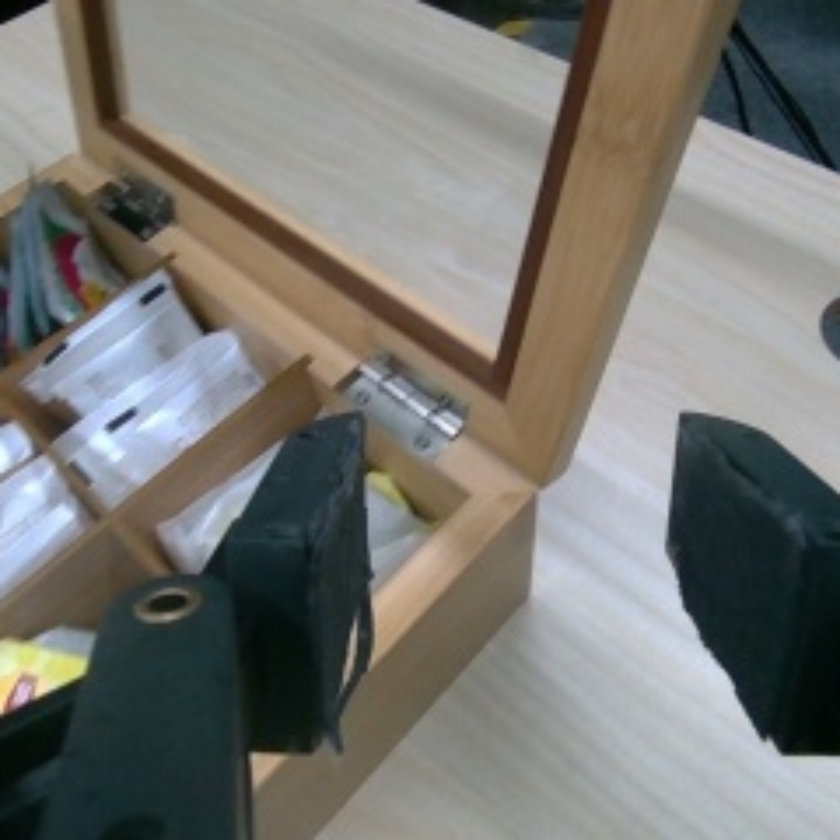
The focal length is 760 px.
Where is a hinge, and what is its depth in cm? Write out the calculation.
Position in the image: (414, 411)
Edge pixels: (388, 431), (423, 379)
Size in pixels = √((423 - 388)² + (431 - 379)²) = 63 px
True size ≈ 1.8 cm
Depth = focal length × true size / size in pixels = 760 × 1.8 / 63 = 21.7 cm
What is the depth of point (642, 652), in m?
0.248
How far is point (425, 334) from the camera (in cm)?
21.0
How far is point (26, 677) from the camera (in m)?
0.188
